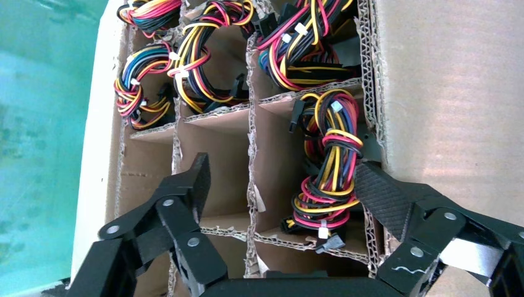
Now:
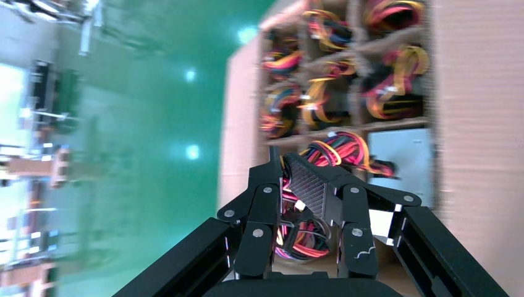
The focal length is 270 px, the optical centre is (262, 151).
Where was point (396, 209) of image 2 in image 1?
on the gripper
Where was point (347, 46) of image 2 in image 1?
out of view
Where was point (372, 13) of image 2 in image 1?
out of view
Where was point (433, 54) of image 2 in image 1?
out of view
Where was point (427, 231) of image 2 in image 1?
on the gripper
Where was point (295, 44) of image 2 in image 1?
out of view
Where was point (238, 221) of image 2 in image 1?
on the gripper
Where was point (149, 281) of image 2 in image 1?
on the gripper
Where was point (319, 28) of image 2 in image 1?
out of view
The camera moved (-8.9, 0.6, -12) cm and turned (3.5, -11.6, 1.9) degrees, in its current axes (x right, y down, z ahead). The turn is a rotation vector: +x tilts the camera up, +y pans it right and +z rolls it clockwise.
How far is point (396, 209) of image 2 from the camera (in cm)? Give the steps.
Match in image 1: it moves with the camera, so can't triangulate
Estimated depth: about 11.7 cm
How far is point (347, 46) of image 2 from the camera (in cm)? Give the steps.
Match in image 1: out of view, so can't triangulate
Estimated depth: about 35.7 cm
